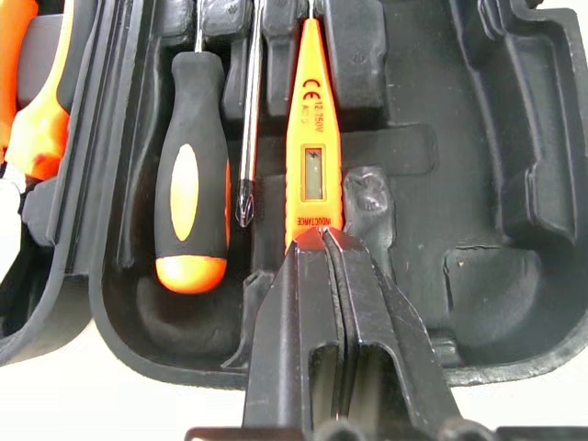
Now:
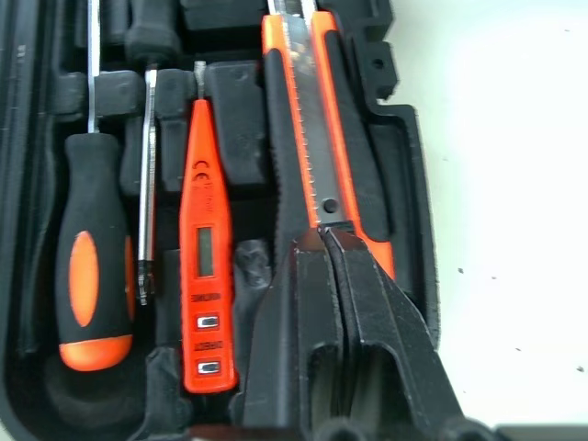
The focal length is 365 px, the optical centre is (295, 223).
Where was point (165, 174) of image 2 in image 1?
[271, 95]
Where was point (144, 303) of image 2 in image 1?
[243, 225]
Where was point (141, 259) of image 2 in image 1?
[242, 178]
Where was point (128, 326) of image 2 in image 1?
[224, 250]
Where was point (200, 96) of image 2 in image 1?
[311, 15]
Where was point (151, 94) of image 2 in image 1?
[259, 14]
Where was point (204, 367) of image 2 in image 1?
hidden
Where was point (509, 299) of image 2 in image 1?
out of view
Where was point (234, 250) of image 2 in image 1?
[345, 175]
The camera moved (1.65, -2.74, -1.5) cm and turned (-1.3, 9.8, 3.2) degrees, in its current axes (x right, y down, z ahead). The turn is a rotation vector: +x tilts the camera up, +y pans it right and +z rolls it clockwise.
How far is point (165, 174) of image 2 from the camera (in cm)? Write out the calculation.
Match in image 1: (271, 95)
Lens distortion: small
With the camera's turn undone = (271, 95) rotated by (1.3, -9.8, -3.2) degrees = (199, 85)
Disparity in y = 85 - 174 = -89 px
Pixels from centre = 85 - 223 = -138 px
Depth = (focal length * move down - pixels from centre * move ahead) / disparity = (365 * (-2.74) - (-138) * (-1.5)) / (-89) = (-1000.1 - 207) / (-89) = -1207.1 / (-89) = 13.6 cm
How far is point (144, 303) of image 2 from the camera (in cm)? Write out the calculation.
Match in image 1: (243, 225)
Lens distortion: small
With the camera's turn undone = (243, 225) rotated by (1.3, -9.8, -3.2) degrees = (177, 221)
Disparity in y = 221 - 303 = -82 px
Pixels from centre = 221 - 223 = -2 px
Depth = (focal length * move down - pixels from centre * move ahead) / disparity = (365 * (-2.74) - (-2) * (-1.5)) / (-82) = (-1000.1 - 3) / (-82) = -1003.1 / (-82) = 12.2 cm
